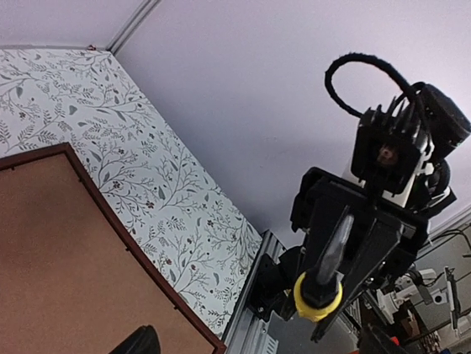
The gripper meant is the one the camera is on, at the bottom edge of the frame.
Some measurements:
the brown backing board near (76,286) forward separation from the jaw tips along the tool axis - 163 millimeters
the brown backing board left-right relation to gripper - Left
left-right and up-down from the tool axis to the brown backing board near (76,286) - Left: 231 millimeters, down: 143 millimeters
